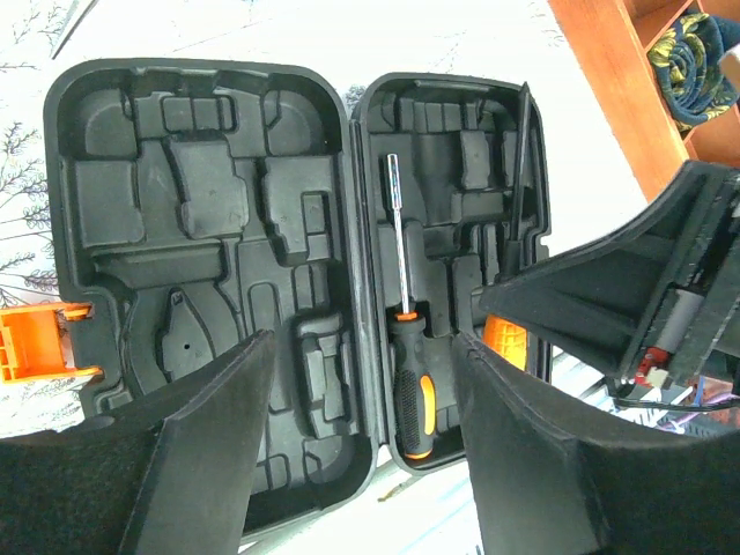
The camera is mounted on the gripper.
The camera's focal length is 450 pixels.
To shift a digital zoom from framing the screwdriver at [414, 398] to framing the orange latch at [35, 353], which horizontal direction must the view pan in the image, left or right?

left

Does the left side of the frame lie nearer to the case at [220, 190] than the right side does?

yes

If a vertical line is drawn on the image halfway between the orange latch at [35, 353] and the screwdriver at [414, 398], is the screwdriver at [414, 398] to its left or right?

right

